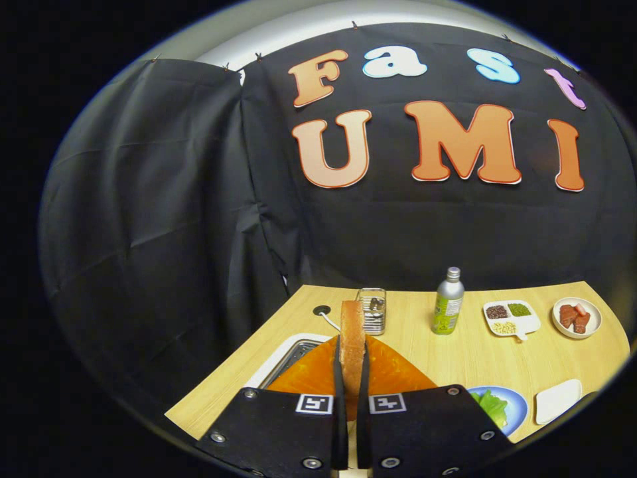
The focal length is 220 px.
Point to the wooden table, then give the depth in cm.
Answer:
(486, 355), 29.7 cm

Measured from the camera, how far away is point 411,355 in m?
0.376

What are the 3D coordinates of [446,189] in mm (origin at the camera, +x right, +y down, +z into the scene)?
(386, -182, 572)

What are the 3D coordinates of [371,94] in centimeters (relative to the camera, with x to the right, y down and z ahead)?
(15.6, -57.6, 57.3)

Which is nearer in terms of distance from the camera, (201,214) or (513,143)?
(513,143)

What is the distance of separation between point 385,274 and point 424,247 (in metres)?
0.198

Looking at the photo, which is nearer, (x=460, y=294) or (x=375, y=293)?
(x=460, y=294)

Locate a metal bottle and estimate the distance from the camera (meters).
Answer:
[448,302], 0.380 meters

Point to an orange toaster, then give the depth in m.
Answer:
[396,373], 0.082 m

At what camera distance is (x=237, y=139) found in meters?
0.803

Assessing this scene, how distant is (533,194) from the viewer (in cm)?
41.0

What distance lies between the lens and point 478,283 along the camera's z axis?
594 mm

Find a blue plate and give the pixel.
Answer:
(517, 406)

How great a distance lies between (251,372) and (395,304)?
0.454 meters

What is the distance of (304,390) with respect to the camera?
74 millimetres

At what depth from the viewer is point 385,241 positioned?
2.435 ft

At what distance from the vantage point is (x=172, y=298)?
585 millimetres

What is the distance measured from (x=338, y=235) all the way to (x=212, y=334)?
674 mm

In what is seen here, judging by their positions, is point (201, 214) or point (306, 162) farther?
point (306, 162)

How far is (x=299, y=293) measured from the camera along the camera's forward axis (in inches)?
28.79

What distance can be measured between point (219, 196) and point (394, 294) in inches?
29.52
